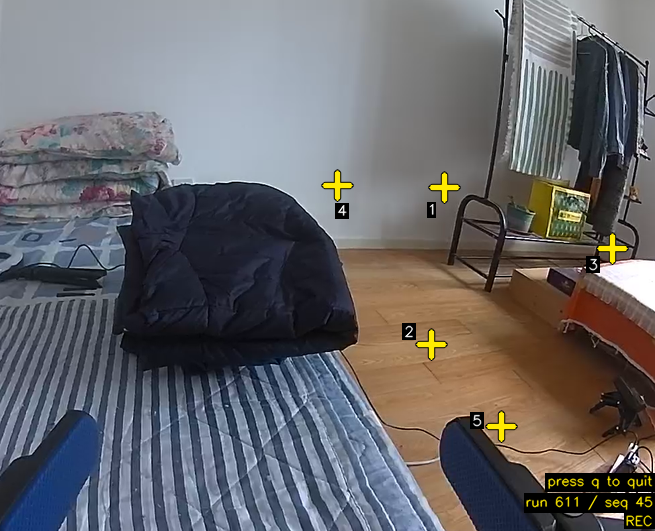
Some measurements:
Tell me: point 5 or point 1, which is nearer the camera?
point 5
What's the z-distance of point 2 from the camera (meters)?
1.28
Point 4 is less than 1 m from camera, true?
nope
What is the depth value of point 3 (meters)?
2.26
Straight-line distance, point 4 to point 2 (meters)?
0.94
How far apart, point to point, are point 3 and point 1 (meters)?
1.31
